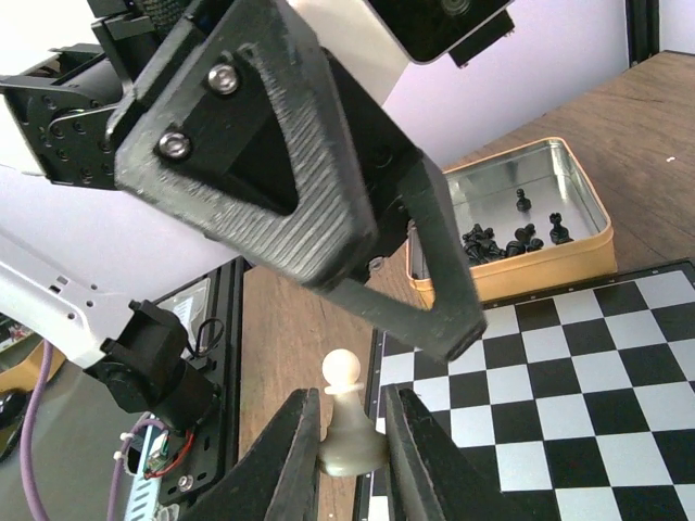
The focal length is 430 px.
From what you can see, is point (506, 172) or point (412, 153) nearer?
point (412, 153)

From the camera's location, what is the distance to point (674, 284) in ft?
1.074

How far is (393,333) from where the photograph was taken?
0.384 ft

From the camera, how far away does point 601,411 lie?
0.286 metres

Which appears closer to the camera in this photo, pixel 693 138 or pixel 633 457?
pixel 633 457

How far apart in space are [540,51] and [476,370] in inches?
21.31

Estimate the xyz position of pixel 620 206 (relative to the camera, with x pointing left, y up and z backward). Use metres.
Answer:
(-0.283, 0.055, -0.431)

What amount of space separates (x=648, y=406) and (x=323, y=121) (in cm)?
30.4

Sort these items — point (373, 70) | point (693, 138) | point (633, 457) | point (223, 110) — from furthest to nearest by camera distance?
point (693, 138) > point (633, 457) > point (373, 70) > point (223, 110)

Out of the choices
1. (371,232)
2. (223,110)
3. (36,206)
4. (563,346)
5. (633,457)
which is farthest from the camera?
(36,206)

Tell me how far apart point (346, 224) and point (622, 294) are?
0.351 metres

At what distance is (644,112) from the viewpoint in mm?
523

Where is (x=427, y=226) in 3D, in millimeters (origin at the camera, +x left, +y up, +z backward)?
(-25, 10, -128)

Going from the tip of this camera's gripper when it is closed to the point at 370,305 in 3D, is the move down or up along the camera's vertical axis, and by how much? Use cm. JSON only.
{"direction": "up", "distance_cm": 2.1}

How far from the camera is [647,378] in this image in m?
0.288

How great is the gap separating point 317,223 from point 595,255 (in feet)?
1.153

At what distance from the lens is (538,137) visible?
59.0cm

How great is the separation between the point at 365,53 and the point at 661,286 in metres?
0.324

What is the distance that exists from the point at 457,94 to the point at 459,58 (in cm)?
56.4

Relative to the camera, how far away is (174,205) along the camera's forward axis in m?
0.104

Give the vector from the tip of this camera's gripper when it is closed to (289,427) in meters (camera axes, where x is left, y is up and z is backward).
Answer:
(0.011, 0.006, 0.022)

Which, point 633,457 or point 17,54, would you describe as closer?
point 633,457

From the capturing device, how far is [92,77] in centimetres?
20.1

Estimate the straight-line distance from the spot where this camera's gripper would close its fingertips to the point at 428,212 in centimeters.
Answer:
6.5

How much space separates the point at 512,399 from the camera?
0.320 m

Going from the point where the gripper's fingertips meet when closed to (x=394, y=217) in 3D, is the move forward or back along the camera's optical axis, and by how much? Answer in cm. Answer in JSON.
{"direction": "forward", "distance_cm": 5.6}

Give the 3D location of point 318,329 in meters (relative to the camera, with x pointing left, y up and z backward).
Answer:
(0.032, -0.082, -0.506)
